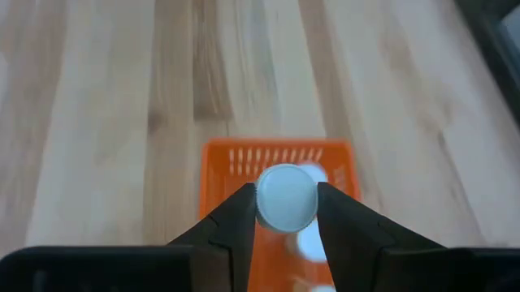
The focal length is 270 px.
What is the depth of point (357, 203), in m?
0.085
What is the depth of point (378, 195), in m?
0.251
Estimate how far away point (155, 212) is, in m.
0.225
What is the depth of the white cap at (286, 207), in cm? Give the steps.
True span ≈ 2.7 cm
Opposite edges: (286, 164), (286, 232)
Apparent span = 232 - 164 = 68 px
Depth = focal length · true span / apparent span = 270 · 2.7 / 68 = 10.7 cm
